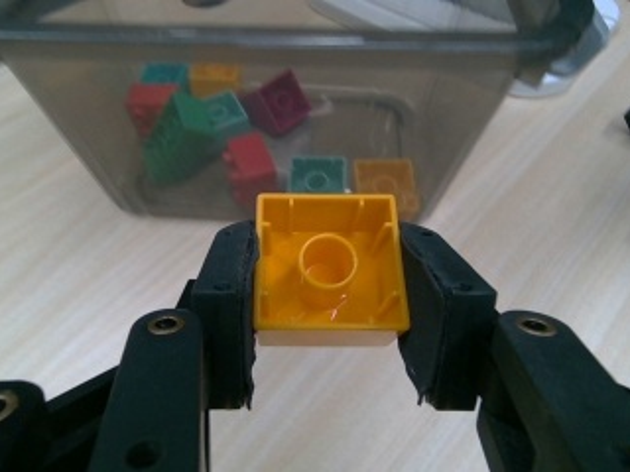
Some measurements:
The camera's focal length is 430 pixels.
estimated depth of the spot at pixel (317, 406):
7.8 in.
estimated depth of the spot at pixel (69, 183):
10.5 in.
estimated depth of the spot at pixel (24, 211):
10.0 in.
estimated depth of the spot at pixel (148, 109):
6.8 in.
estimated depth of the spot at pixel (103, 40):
5.4 in.
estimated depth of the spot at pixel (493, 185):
10.9 in.
